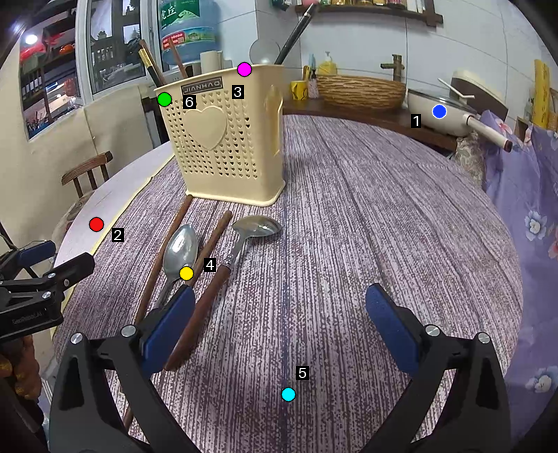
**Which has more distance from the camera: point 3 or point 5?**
point 3

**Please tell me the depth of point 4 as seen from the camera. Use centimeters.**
17.5

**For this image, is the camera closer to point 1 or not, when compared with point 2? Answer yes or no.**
No.

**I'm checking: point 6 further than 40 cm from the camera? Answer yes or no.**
No.

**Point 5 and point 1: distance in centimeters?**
76.9

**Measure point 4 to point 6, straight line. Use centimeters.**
19.2

